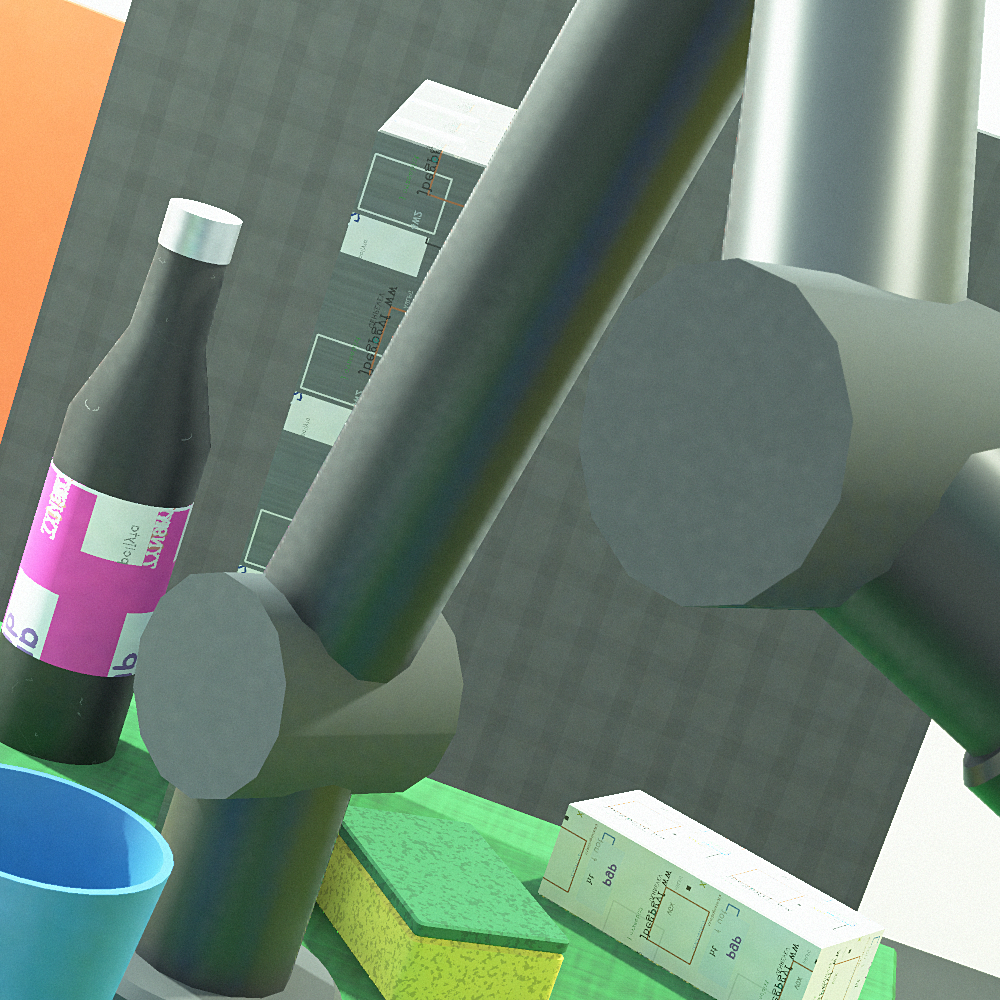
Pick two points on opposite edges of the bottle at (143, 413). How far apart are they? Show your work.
Physical size ≈ 23.5 cm
Opposite edges: (37, 757), (208, 205)
Size in pixels = √((208 - 37)² + (757 - 205)²) = 578 px
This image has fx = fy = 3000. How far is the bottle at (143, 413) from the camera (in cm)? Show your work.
Depth = focal length · physical size / size in pixels = 3000 · 23.5 / 578 = 122.0 cm
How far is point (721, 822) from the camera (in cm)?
168.4
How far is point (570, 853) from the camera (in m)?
1.248
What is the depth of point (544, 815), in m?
1.698
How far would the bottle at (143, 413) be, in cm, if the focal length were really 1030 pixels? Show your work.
Depth = focal length · physical size / size in pixels = 1030 · 23.5 / 578 = 41.9 cm
